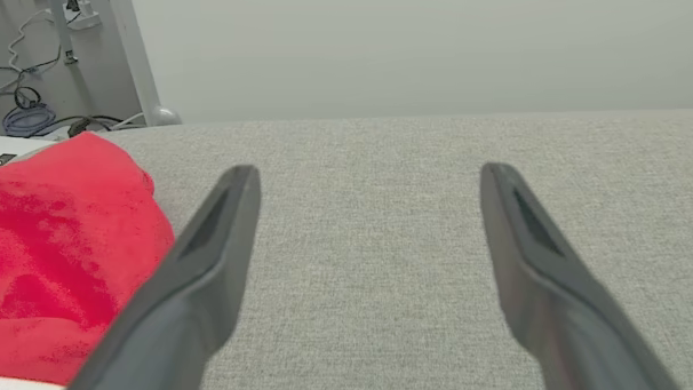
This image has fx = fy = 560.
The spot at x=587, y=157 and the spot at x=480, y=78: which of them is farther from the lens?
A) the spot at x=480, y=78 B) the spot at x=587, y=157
A
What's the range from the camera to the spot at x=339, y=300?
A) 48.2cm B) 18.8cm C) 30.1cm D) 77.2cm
C
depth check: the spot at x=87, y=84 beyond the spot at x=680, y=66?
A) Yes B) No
A
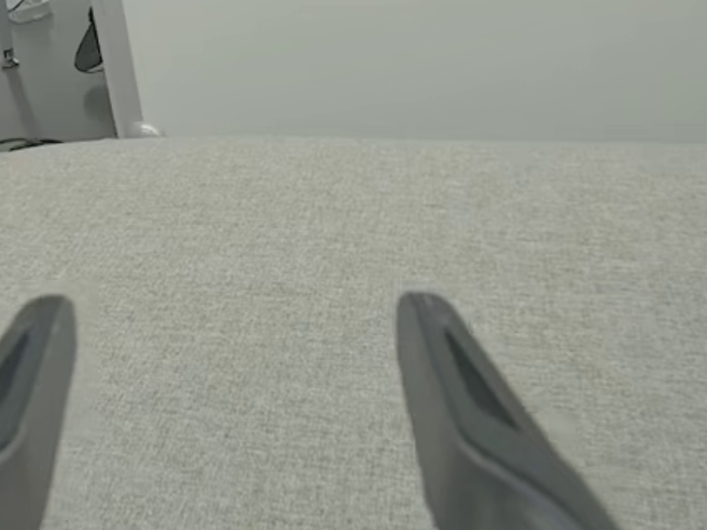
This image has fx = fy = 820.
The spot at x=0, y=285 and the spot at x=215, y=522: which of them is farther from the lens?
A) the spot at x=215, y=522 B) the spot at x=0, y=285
B
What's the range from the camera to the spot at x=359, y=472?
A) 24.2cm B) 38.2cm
A
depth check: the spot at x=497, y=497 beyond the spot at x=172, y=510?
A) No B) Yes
A
